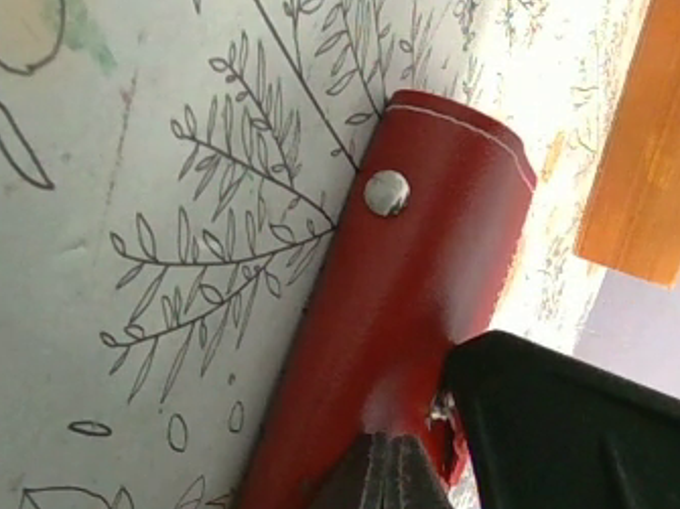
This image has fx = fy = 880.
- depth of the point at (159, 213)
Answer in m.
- Around 0.090 m.
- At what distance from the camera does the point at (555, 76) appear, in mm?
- Around 237 mm.
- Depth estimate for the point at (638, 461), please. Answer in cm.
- Around 13.6 cm.
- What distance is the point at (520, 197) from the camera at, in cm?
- Around 14.4 cm.
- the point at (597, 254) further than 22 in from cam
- No.
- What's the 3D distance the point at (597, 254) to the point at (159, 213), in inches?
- Around 12.9 in.
